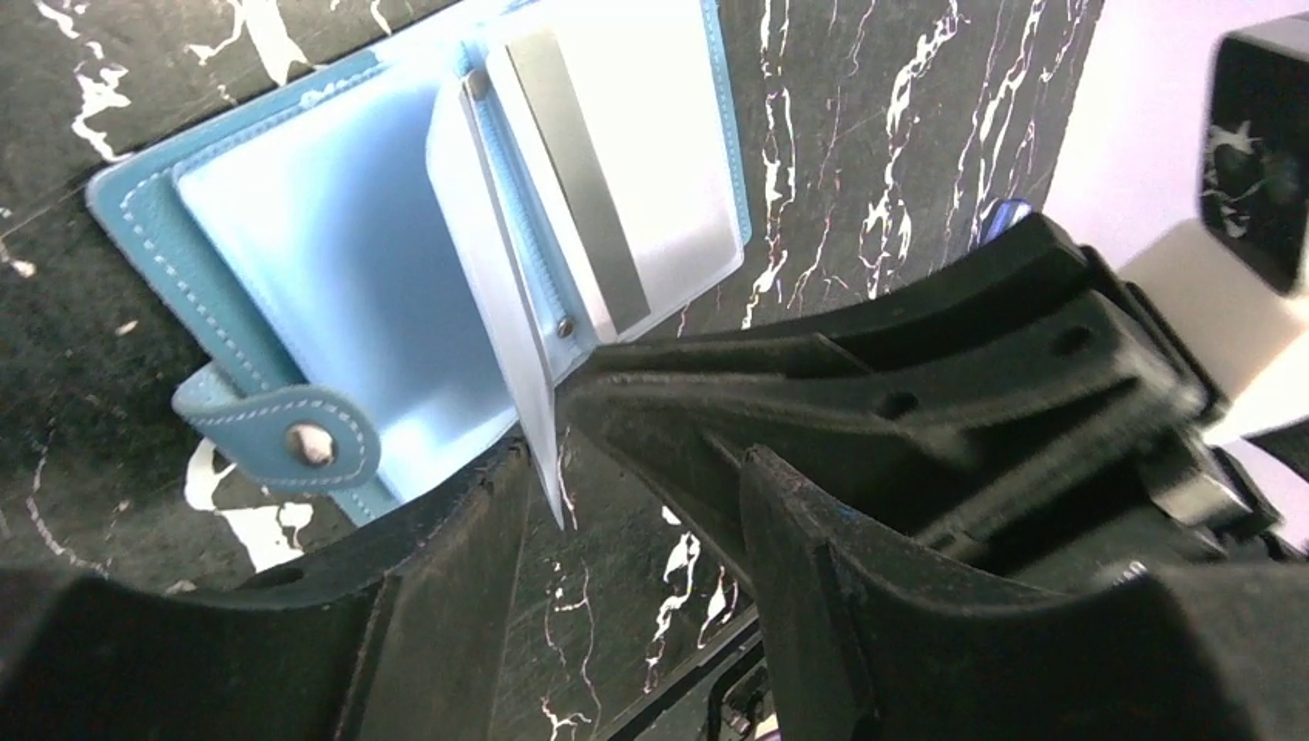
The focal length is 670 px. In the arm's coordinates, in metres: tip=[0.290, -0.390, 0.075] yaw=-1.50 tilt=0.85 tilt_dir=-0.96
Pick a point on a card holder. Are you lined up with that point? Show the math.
Card holder: pixel (343, 230)
Where the gripper would land if it went straight down: (508, 382)
Error right in the picture ≈ -0.036 m
Error up in the picture ≈ 0.049 m
Picture right, in the arm's axes = (cos(yaw), sin(yaw)) = (cos(-1.50), sin(-1.50)) = (0.071, -0.997)
Picture up, in the arm's axes = (-sin(yaw), cos(yaw)) = (0.997, 0.071)
Move = error right · picture right + error up · picture up = -0.036 · (0.071, -0.997) + 0.049 · (0.997, 0.071) = (0.046, 0.039) m
Goal = tip + move = (0.290, -0.390) + (0.046, 0.039) = (0.336, -0.351) m
Distance to move = √(0.046² + 0.039²) = 0.060 m
Lined up (within 0.02 m)? 0.060 ≥ 0.02, so no
